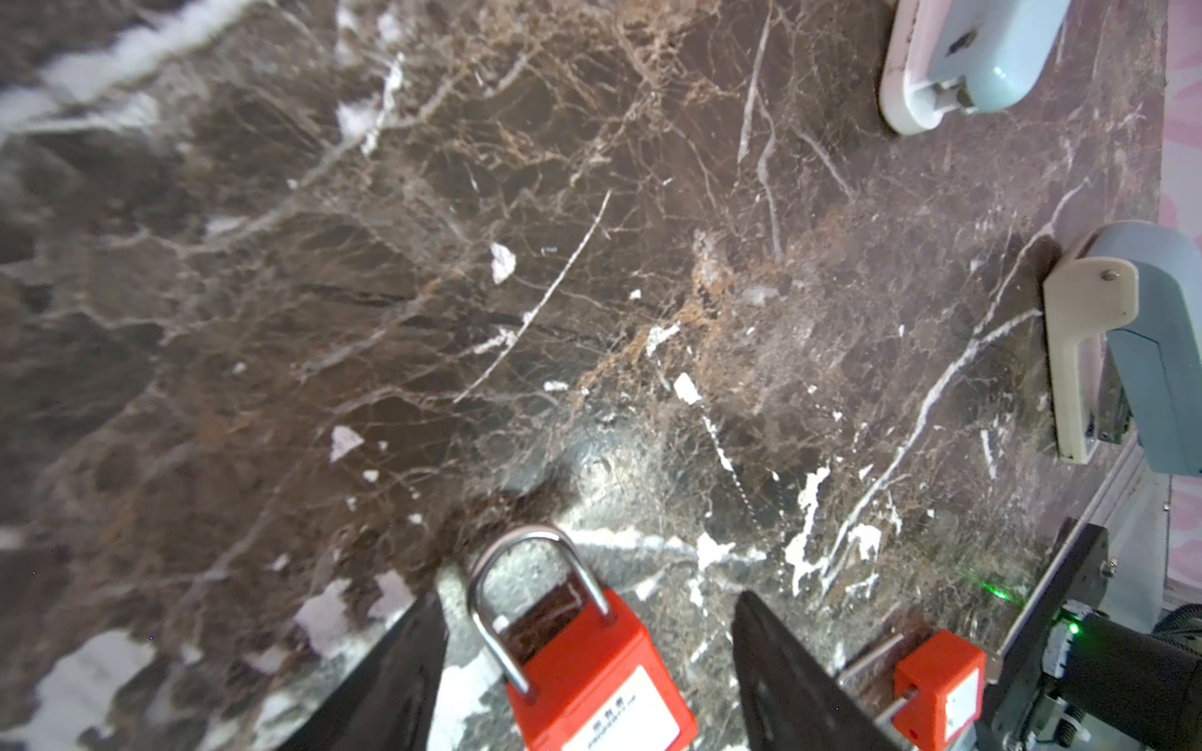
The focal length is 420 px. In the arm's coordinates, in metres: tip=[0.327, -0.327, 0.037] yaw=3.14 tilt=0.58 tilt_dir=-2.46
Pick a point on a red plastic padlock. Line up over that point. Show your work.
Red plastic padlock: at (595, 697)
Spot straight below the gripper: (537, 559)
Offset right in the image: about 0.008 m
Offset up in the image: about -0.028 m
Image right, in the arm's axes = (cos(yaw), sin(yaw)) = (cos(3.14), sin(3.14)) = (-1.000, 0.002)
Image up, in the arm's axes = (-sin(yaw), cos(yaw)) = (-0.002, -1.000)
Move = offset right * image right + offset up * image up = 0.008 * (-1.000, 0.002) + (-0.028) * (-0.002, -1.000) = (-0.008, 0.028) m
Goal = tip + move = (0.327, -0.327) + (-0.008, 0.028) = (0.319, -0.299) m
Distance to move = sqrt((-0.008)^2 + 0.028^2) = 0.029 m
Lined up already (within 0.02 m)? 0.029 >= 0.02, so no
